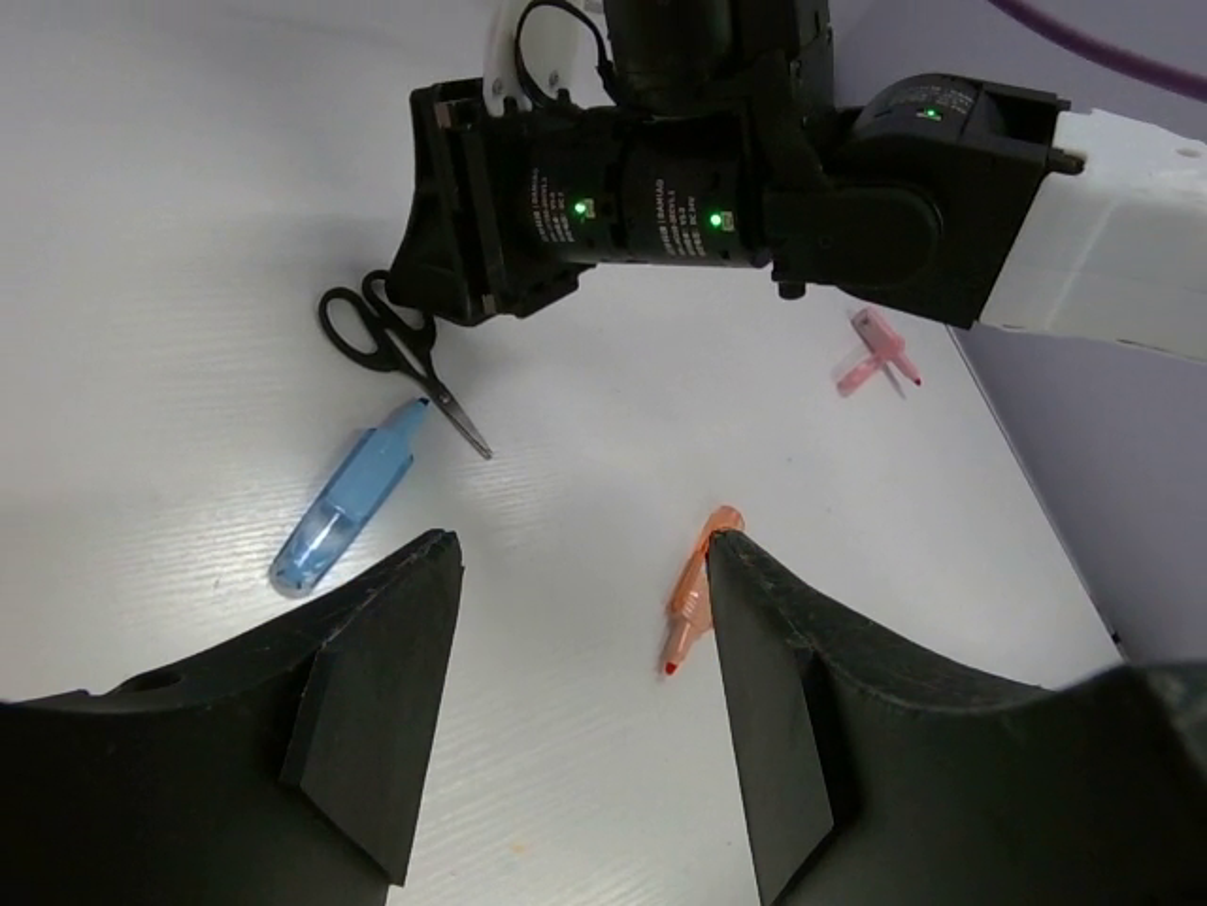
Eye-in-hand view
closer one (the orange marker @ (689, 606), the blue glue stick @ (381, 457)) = the blue glue stick
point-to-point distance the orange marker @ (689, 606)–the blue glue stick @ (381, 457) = 18.2 centimetres
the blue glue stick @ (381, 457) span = 11.4 centimetres
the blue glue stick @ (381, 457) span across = 2.5 centimetres
